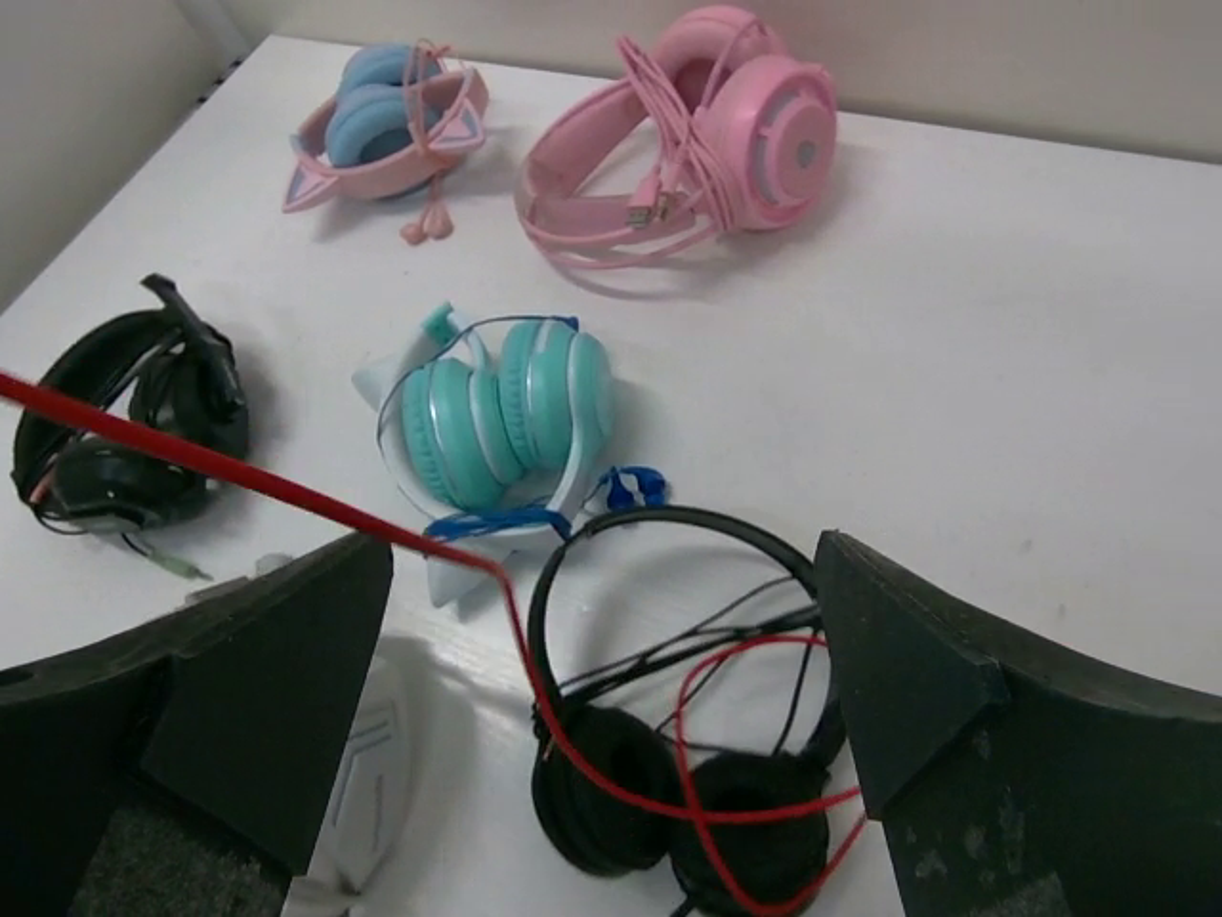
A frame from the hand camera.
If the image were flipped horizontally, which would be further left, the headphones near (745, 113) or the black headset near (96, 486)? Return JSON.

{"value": "the headphones"}

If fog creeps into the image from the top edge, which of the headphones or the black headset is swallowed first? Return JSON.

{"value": "the headphones"}

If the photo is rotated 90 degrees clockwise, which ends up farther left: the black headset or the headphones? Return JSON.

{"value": "the black headset"}

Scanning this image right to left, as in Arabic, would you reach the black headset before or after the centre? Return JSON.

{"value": "after"}

